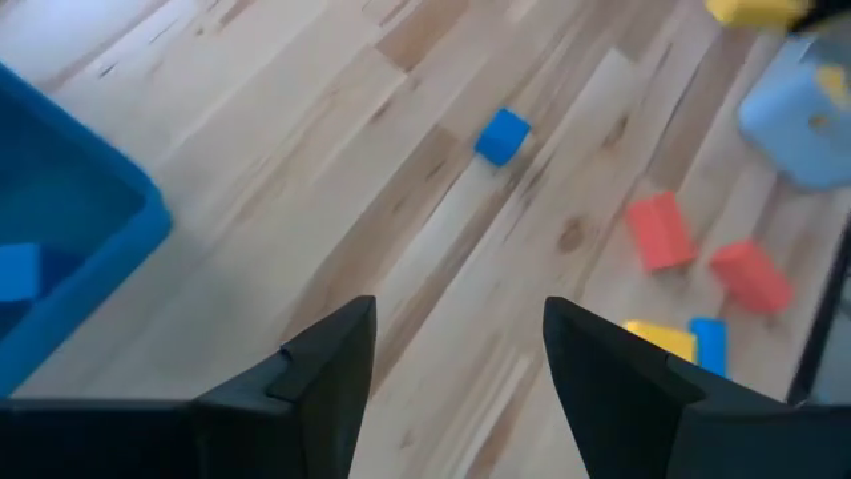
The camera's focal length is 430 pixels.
Query: For the red-orange cube seen at (654,218) to end up at the blue block seen at (503,135), does it shift right or left?
Result: left
Query: Take the blue block seen at (503,135) as the reference point: in the frame, is the red-orange cube seen at (654,218) up or down from it?
Result: down
